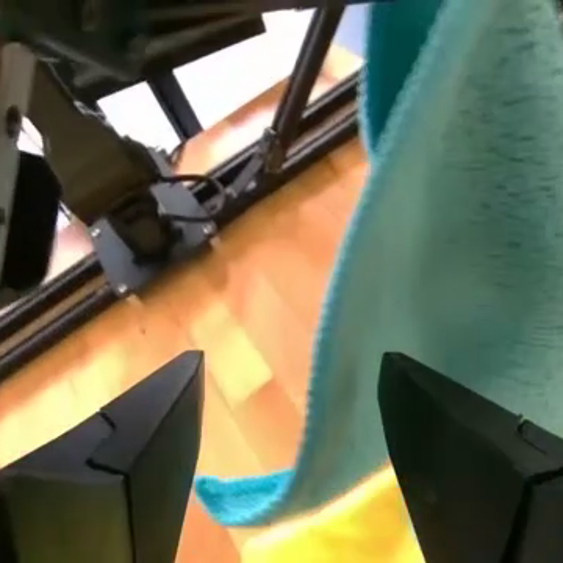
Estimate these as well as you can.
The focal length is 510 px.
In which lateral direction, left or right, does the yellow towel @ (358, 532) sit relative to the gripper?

right

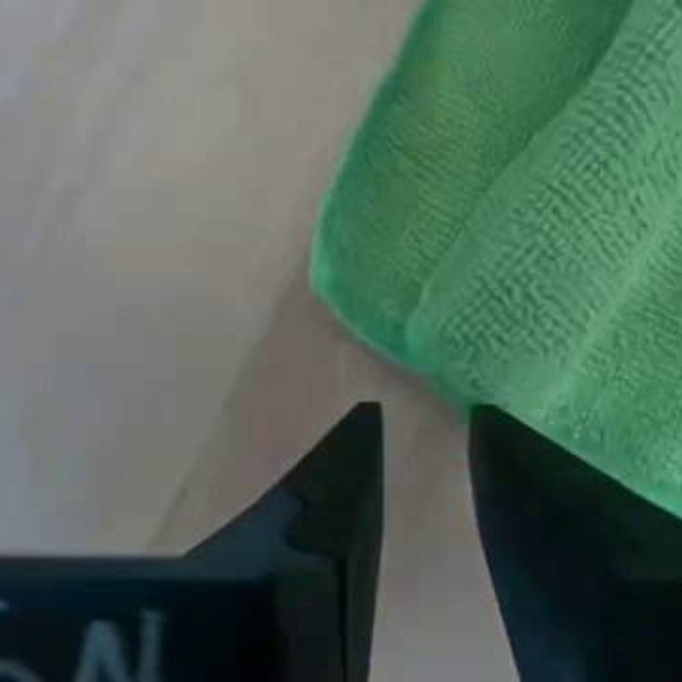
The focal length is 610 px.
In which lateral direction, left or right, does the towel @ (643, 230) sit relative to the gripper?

right

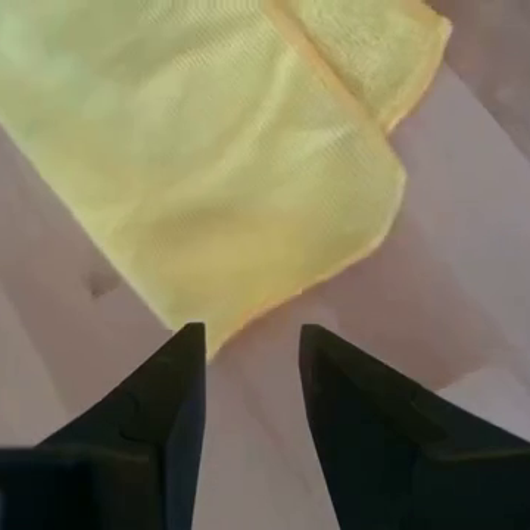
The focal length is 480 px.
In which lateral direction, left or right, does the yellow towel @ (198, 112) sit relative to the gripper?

left

